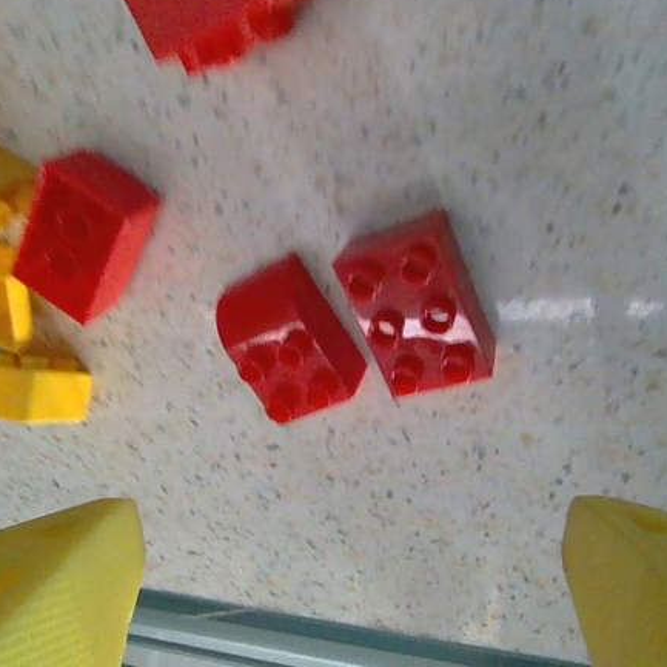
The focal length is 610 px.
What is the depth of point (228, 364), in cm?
22.3
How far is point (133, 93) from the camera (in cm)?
18.6
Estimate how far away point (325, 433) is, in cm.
22.5
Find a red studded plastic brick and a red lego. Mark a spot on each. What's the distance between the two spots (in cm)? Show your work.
Red studded plastic brick: at (284, 336), depth ≈ 18.5 cm
Red lego: at (91, 216), depth ≈ 18.3 cm
Gap in the image plane ≈ 6.9 cm
Depth gap = 18.5 - 18.3 = 0.2 cm
Total distance = sqrt(gap in the image plane^2 + depth gap^2) = sqrt(6.9^2 + 0.2^2) = 6.9 cm
